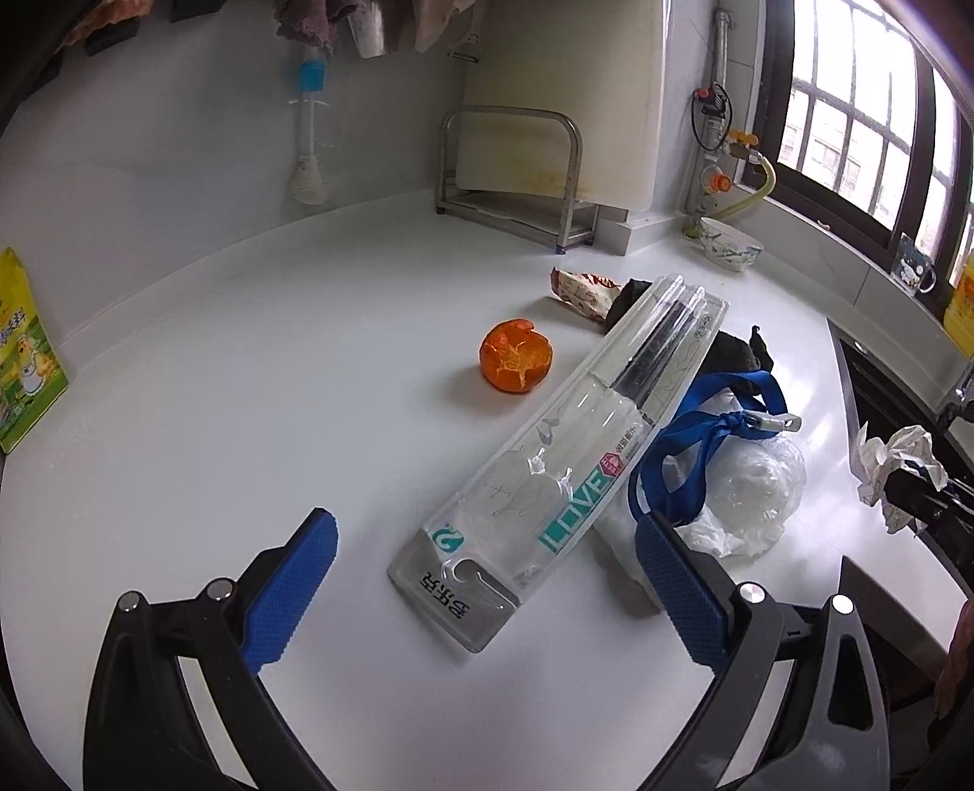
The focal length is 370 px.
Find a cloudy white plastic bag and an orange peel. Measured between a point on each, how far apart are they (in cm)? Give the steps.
Cloudy white plastic bag: pixel (755, 487), depth ≈ 13.2 cm
Orange peel: pixel (516, 355), depth ≈ 20.9 cm
Difference in the image plane ≈ 12.1 cm
Depth difference = 20.9 - 13.2 = 7.7 cm
Straight-line distance = √(difference in the image plane² + depth difference²) = √(12.1² + 7.7²) = 14.3 cm
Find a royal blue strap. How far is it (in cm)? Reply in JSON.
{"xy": [713, 437], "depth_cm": 14.7}
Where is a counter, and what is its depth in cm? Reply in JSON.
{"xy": [255, 389], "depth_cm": 20.9}
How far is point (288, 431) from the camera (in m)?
0.188
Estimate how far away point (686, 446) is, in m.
0.149
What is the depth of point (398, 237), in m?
0.409
